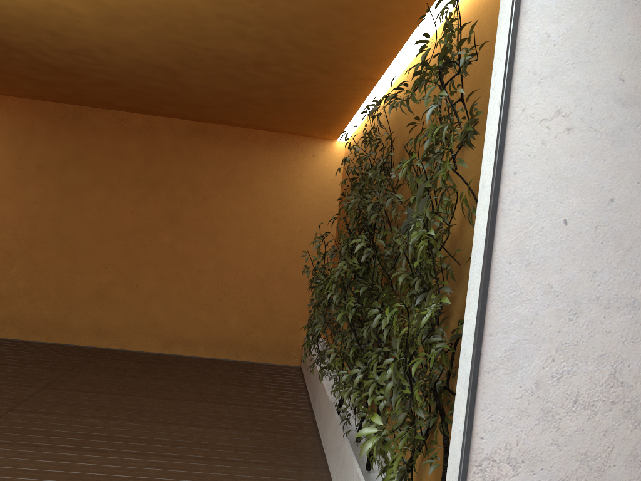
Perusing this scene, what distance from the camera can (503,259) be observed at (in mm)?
1606

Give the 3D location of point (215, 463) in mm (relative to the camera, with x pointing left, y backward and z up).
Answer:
(729, -3861, -1548)

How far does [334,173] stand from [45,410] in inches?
171

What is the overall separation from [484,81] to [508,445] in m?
1.59

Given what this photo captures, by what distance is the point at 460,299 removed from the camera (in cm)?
248

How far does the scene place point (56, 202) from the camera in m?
6.97

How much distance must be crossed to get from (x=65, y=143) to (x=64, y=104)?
49cm

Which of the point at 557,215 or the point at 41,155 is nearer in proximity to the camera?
the point at 557,215

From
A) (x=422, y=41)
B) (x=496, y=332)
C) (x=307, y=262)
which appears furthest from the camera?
(x=307, y=262)

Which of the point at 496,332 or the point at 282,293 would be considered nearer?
the point at 496,332

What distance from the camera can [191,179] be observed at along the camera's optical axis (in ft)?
23.4

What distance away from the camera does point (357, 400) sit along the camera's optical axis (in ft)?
9.43

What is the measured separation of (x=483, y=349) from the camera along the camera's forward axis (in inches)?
63.0

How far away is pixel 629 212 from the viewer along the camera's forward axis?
5.39 feet

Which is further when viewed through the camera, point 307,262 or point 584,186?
point 307,262

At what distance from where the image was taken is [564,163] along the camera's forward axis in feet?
5.33

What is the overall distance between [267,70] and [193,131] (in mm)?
2761

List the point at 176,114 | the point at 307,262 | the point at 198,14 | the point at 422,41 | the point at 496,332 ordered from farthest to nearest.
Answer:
the point at 307,262 → the point at 176,114 → the point at 198,14 → the point at 422,41 → the point at 496,332

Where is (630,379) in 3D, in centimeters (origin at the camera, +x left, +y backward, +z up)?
(-92, -164, -41)

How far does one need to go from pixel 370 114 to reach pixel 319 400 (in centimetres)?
288

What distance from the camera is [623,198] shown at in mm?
1642

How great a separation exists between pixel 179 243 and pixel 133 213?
703 millimetres

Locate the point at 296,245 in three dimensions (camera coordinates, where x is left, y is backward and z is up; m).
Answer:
(0.32, -7.26, -0.06)
